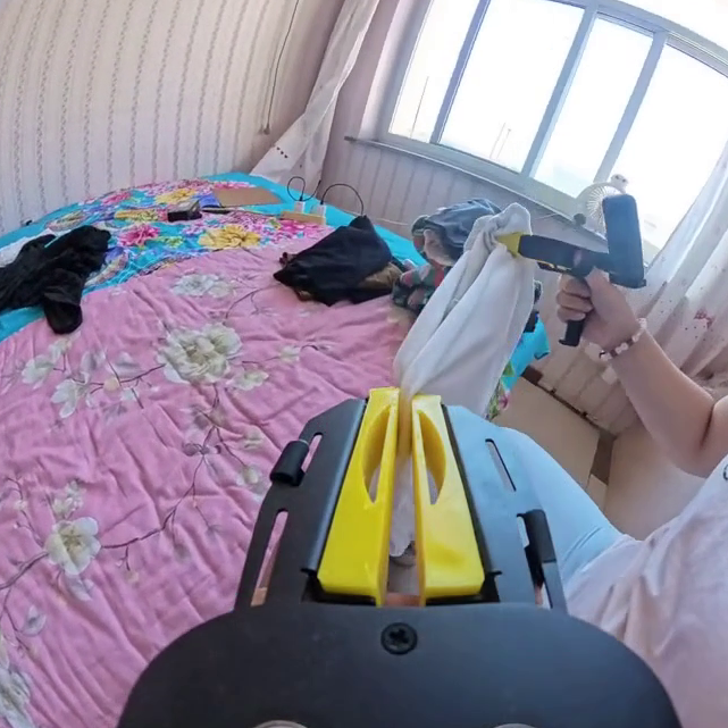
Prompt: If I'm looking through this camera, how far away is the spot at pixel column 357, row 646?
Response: ~4.1 cm

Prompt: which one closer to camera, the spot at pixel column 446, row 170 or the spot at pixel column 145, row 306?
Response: The spot at pixel column 145, row 306

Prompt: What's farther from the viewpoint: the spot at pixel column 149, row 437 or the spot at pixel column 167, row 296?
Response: The spot at pixel column 167, row 296

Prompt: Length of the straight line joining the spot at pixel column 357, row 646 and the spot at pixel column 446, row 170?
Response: ~195.7 cm

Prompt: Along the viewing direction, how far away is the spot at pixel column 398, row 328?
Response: ~77.6 cm

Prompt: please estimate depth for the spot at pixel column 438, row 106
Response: ~159.3 cm

